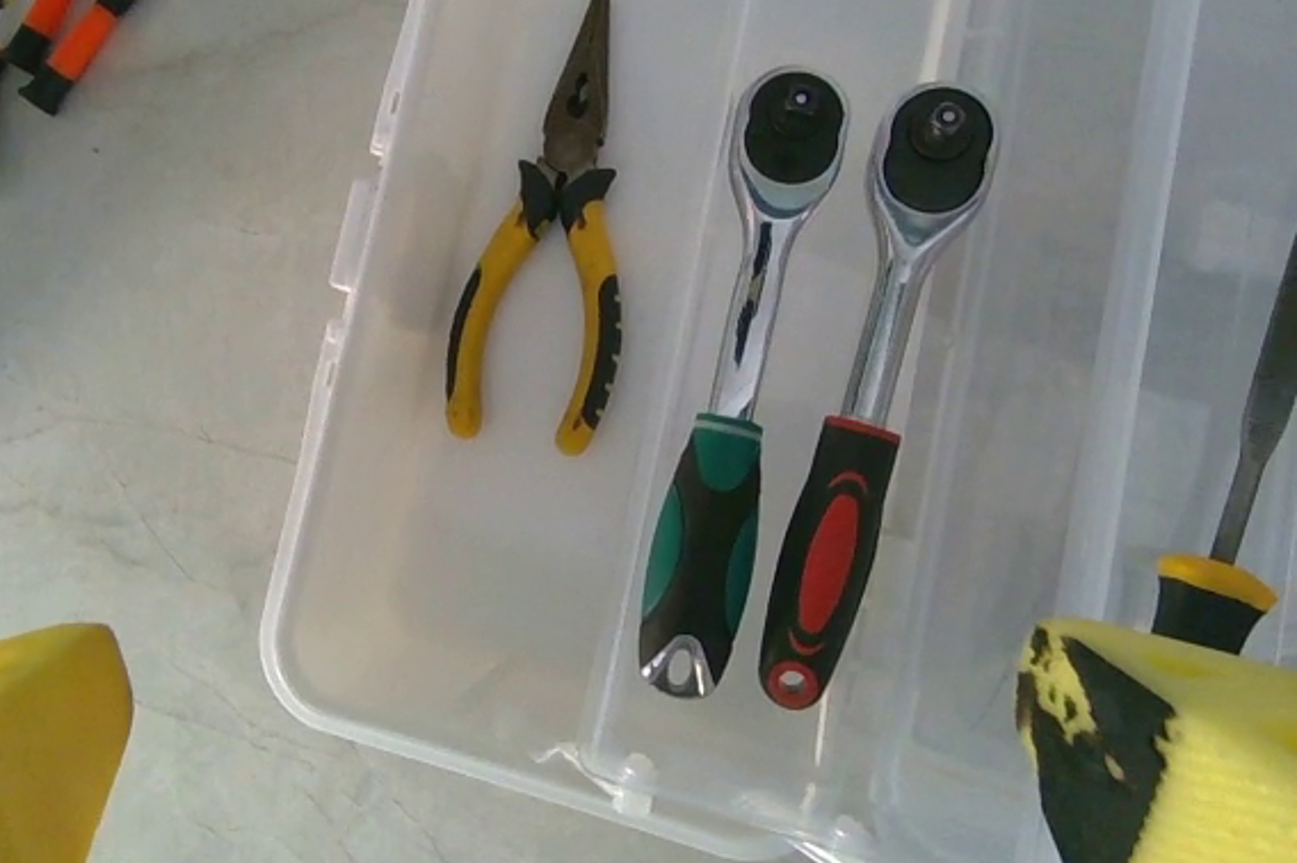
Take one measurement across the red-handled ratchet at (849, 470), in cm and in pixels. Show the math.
Real span ≈ 14.8 cm
Opposite edges: (786, 708), (952, 86)
Span in pixels = sqrt((952 - 786)^2 + (708 - 86)^2) = 644 px
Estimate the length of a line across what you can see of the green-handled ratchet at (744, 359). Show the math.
Real span ≈ 15.0 cm
Opposite edges: (679, 697), (801, 70)
Span in pixels = sqrt((801 - 679)^2 + (697 - 70)^2) = 639 px
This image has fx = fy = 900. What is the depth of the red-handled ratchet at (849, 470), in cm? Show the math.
Distance from the camera = focal length * real span / span in pixels = 900 * 14.8 / 644 = 20.7 cm
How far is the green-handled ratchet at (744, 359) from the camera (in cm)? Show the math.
Distance from the camera = focal length * real span / span in pixels = 900 * 15.0 / 639 = 21.1 cm
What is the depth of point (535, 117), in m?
0.32
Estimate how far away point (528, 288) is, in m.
0.31
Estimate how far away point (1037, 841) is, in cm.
17.5
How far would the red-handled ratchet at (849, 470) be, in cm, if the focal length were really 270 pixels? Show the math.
Distance from the camera = focal length * real span / span in pixels = 270 * 14.8 / 644 = 6.2 cm
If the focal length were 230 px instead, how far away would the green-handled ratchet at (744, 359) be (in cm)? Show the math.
Distance from the camera = focal length * real span / span in pixels = 230 * 15.0 / 639 = 5.4 cm
